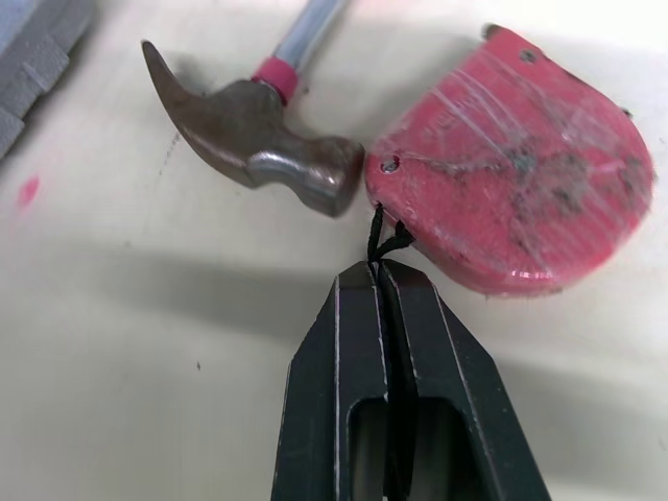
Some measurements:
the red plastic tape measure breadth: 52 mm
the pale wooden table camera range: 101 mm
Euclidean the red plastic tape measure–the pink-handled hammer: 60 mm
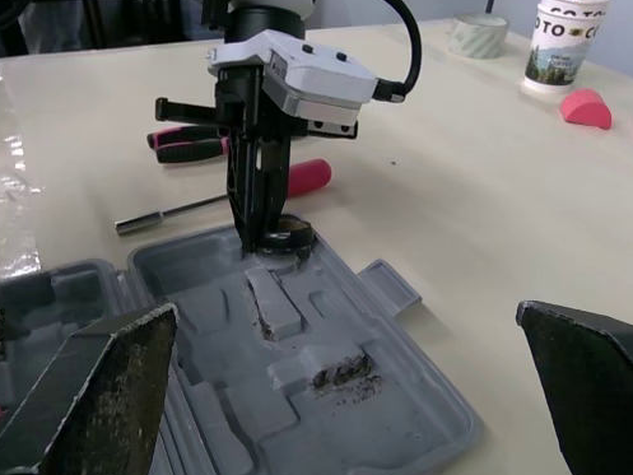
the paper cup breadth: 57 mm
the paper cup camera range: 533 mm
